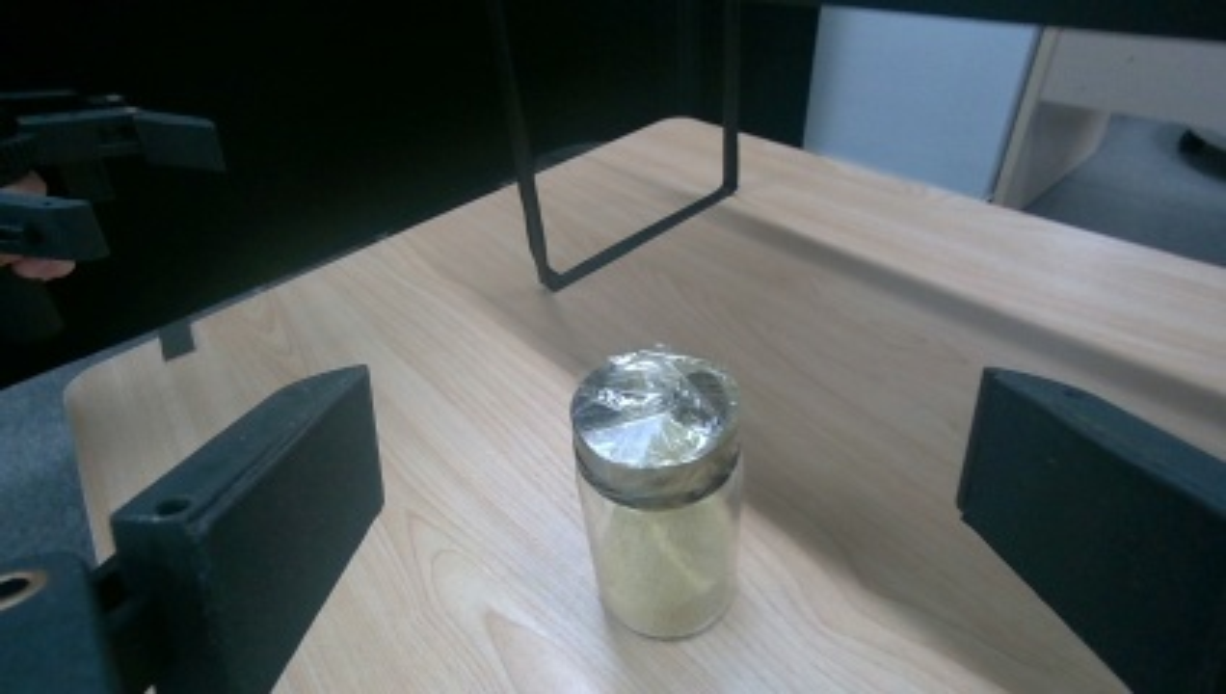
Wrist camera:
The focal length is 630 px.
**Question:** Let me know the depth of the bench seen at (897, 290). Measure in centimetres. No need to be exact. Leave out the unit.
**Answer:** 49

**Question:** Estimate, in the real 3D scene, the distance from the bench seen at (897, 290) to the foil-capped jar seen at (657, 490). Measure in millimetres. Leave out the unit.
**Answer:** 340

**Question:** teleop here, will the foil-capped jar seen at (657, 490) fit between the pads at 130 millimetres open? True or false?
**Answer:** true

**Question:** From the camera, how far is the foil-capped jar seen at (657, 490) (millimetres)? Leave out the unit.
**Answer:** 239

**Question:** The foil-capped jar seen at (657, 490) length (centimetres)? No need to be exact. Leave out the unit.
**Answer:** 14

